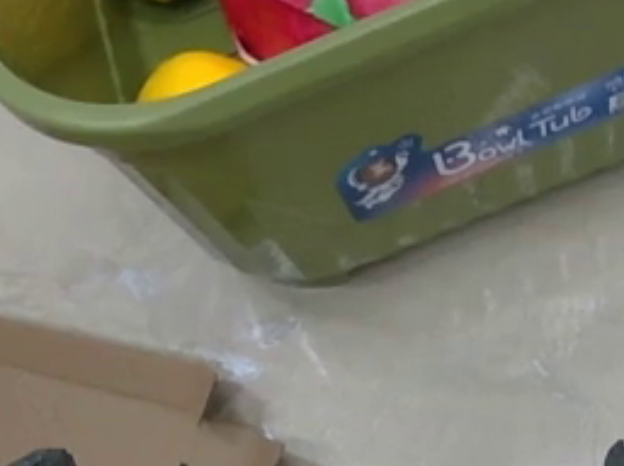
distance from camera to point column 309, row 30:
36.3 centimetres
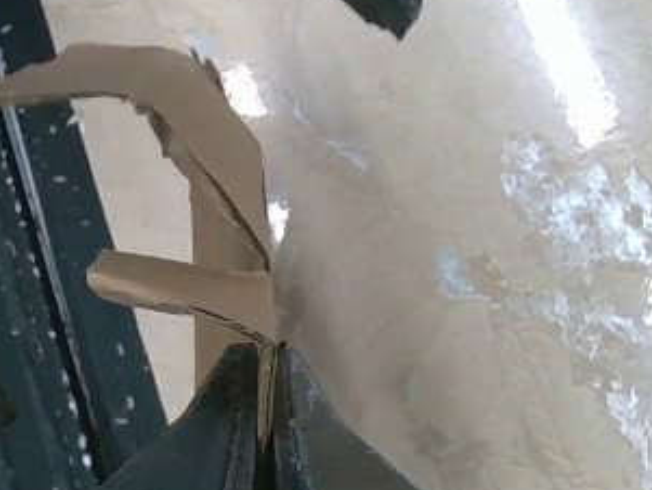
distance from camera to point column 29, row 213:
40.9 centimetres
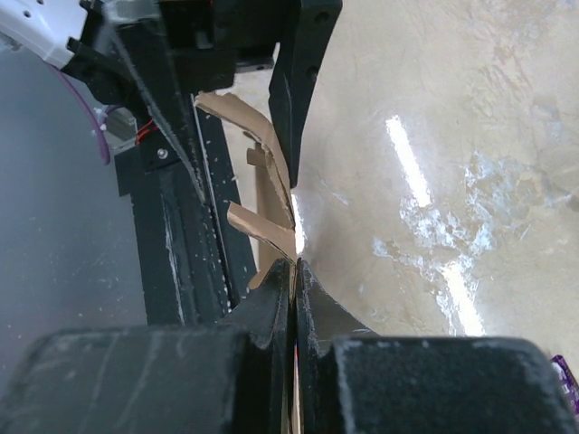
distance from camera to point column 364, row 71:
42.9 centimetres
